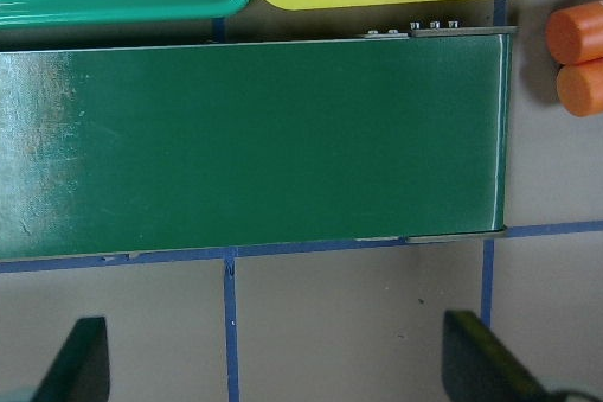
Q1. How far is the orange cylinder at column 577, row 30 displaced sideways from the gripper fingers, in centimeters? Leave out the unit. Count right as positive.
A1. 26.2

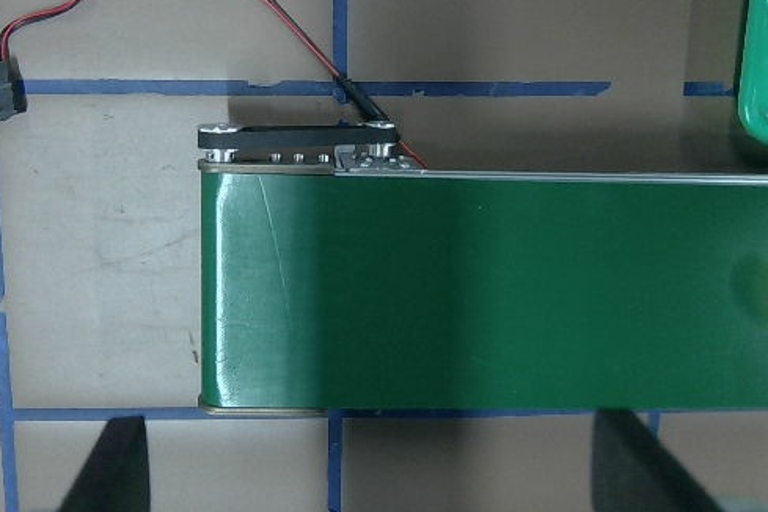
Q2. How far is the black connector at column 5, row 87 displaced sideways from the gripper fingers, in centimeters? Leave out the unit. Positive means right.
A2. -21.0

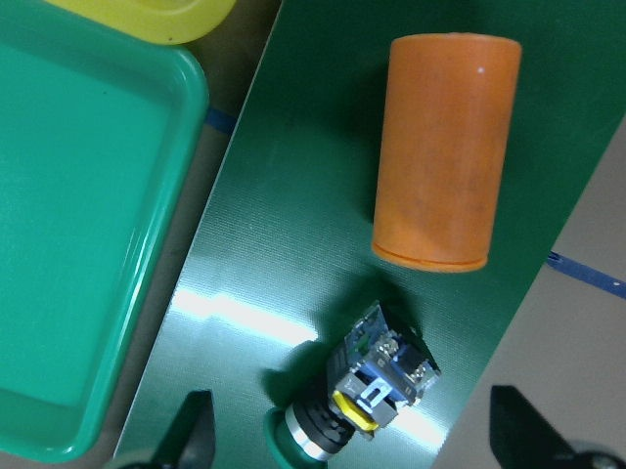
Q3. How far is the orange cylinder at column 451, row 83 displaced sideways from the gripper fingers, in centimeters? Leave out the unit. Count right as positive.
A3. 3.2

